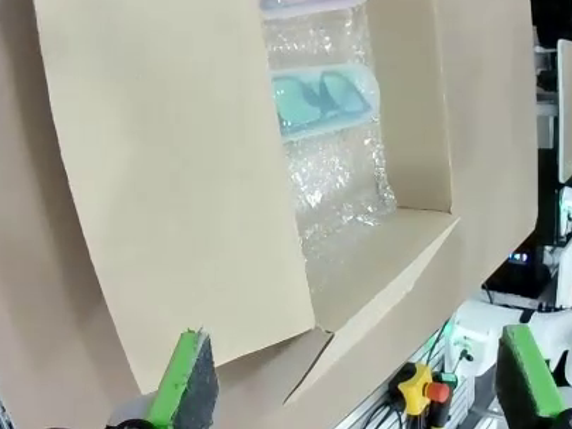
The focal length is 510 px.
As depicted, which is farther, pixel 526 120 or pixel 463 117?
pixel 526 120

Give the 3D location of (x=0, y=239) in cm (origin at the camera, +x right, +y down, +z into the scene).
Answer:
(-17.6, 1.6, 28.2)

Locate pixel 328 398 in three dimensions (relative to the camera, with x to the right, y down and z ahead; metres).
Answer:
(0.044, 0.209, 0.555)

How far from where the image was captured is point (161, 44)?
26.1 centimetres

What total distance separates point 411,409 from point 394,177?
0.596 m

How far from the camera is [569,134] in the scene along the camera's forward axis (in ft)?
6.265

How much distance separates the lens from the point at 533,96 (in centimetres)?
108.1

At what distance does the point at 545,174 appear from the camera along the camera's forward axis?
208.7cm

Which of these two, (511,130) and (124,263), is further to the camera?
(511,130)

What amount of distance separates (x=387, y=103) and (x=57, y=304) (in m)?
0.376

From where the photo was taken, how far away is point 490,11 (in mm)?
839

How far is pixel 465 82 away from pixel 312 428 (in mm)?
562

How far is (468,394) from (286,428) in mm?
1030

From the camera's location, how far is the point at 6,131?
279 mm

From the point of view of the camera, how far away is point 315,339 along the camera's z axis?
52.8cm

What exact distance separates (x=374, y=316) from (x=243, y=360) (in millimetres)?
130

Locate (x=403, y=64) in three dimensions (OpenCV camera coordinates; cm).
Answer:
(11.8, -15.4, 49.9)

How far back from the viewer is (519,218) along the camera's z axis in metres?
1.045

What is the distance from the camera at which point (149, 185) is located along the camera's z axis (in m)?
0.273

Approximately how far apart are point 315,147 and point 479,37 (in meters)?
0.493

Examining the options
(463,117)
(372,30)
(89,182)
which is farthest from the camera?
(463,117)

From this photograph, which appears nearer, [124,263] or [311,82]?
[124,263]

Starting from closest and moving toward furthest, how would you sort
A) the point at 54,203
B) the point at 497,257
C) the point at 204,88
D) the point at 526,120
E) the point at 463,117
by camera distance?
the point at 204,88, the point at 54,203, the point at 463,117, the point at 497,257, the point at 526,120
